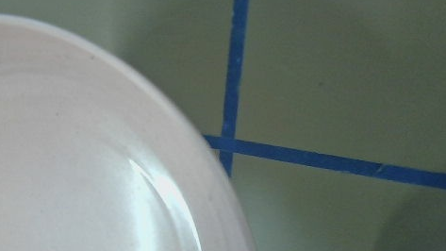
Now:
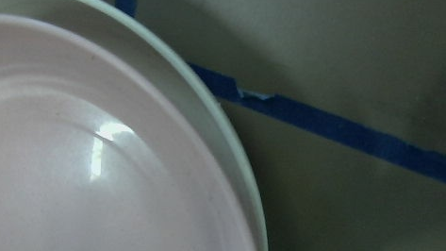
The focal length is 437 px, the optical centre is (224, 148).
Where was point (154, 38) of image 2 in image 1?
out of view
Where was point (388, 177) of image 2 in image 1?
out of view
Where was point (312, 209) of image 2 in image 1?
out of view
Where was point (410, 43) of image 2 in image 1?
out of view
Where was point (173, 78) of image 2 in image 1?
out of view
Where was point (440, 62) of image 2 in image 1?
out of view
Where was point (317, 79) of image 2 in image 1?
out of view
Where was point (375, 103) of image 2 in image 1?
out of view
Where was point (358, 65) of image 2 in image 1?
out of view
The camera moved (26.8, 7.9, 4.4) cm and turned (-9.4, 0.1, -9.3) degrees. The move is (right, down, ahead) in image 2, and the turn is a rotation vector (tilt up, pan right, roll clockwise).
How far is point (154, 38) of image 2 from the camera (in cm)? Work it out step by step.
Match in image 1: out of view, so can't triangulate
Depth by eye ~ 15.2 cm
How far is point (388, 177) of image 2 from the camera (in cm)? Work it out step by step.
Match in image 1: out of view, so can't triangulate
Depth by eye ~ 16.4 cm
